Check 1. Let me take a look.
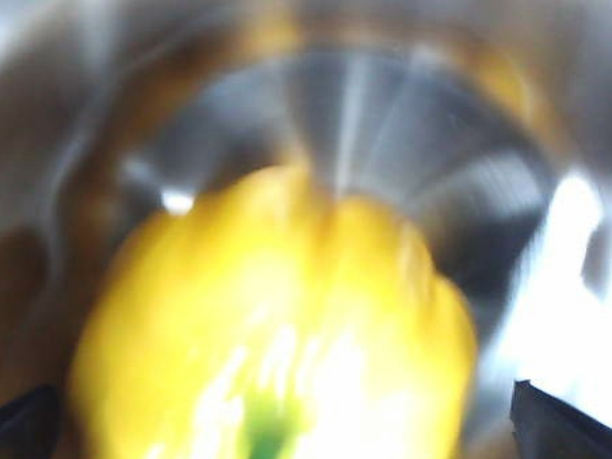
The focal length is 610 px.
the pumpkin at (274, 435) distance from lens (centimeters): 10
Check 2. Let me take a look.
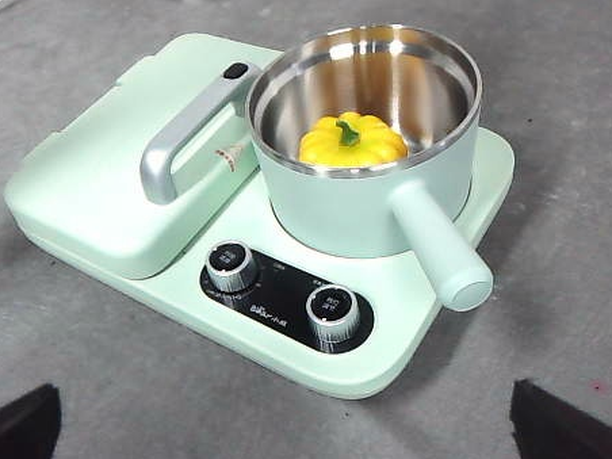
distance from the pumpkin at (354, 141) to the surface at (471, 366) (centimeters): 18
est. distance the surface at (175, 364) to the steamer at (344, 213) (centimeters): 18
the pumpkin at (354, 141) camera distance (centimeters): 40
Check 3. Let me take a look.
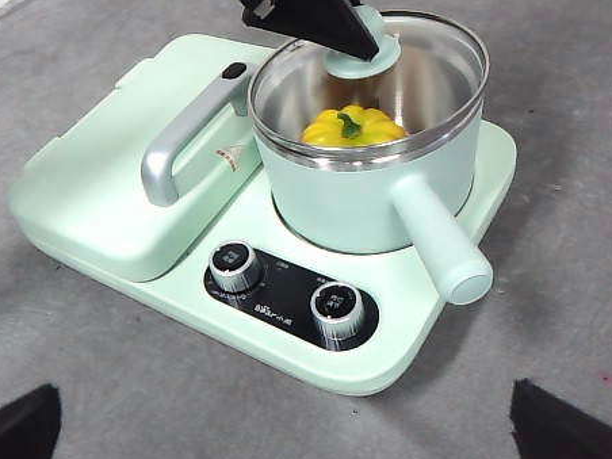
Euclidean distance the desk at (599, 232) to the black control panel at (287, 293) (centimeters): 25
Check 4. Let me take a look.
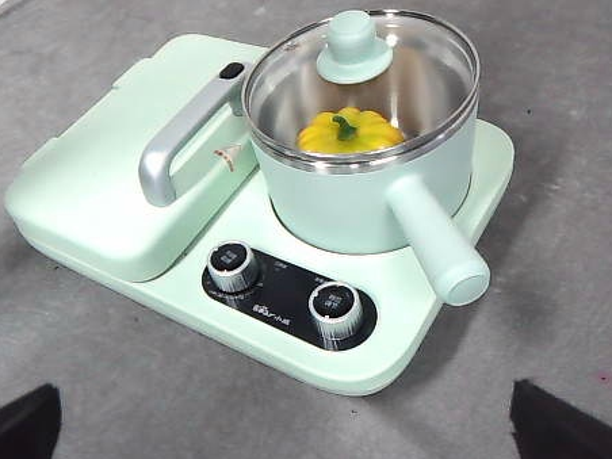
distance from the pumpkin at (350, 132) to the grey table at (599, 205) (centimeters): 23
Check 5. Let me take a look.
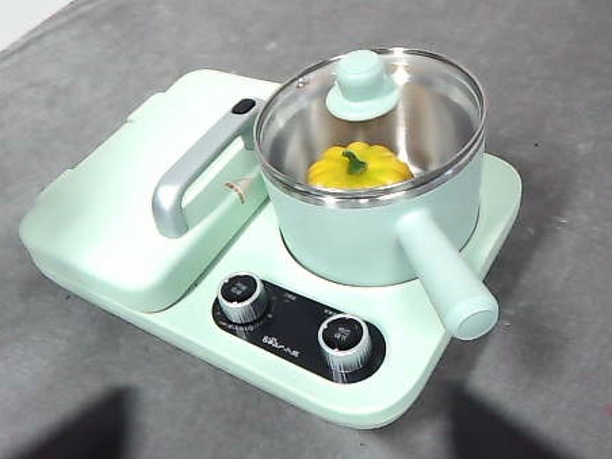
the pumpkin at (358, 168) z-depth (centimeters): 41
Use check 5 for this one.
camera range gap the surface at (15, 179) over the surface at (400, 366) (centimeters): 31
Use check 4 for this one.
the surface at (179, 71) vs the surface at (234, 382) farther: surface at (179, 71)
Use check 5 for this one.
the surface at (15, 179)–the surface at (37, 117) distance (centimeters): 12
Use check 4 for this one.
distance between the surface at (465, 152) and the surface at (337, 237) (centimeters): 10
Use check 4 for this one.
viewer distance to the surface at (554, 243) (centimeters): 48
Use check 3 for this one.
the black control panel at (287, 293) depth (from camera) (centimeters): 42
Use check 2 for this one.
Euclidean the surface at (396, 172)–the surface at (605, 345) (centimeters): 19
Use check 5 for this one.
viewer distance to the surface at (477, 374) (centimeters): 43
